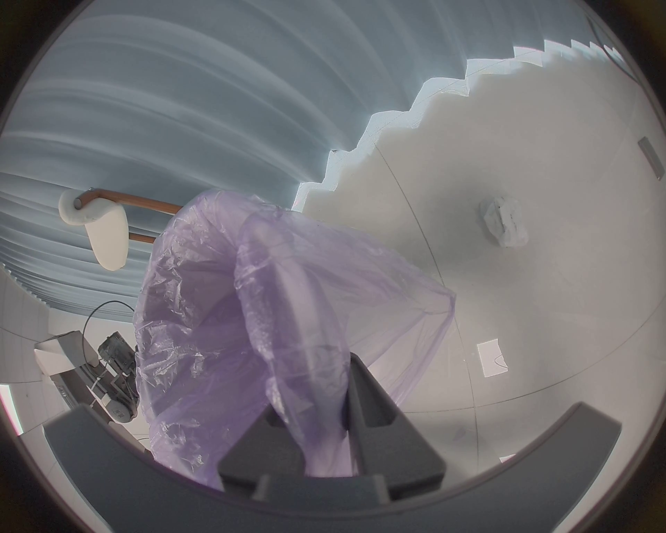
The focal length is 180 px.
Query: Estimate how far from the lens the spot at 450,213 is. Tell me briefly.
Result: Maybe 34.3 cm.
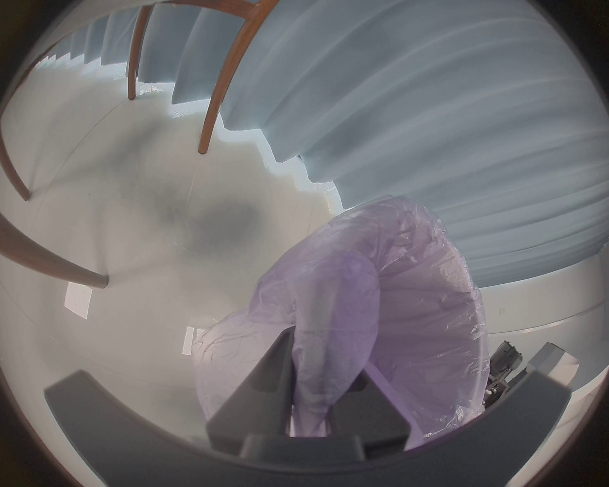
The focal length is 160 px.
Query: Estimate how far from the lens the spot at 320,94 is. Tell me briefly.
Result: Maybe 33.4 cm.
